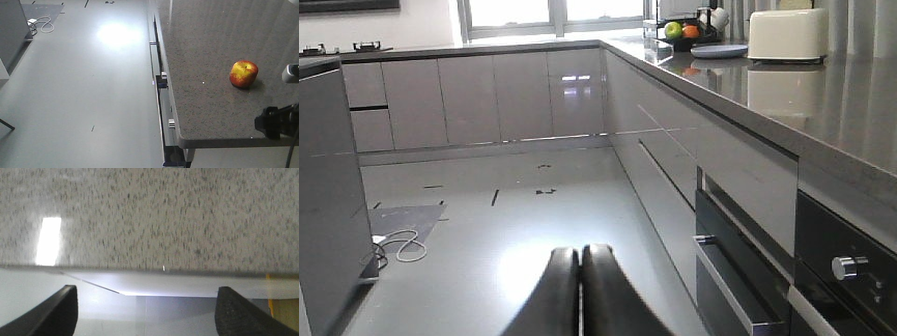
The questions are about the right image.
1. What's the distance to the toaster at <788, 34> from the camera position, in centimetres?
154.7 centimetres.
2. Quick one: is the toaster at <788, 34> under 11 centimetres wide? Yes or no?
No.
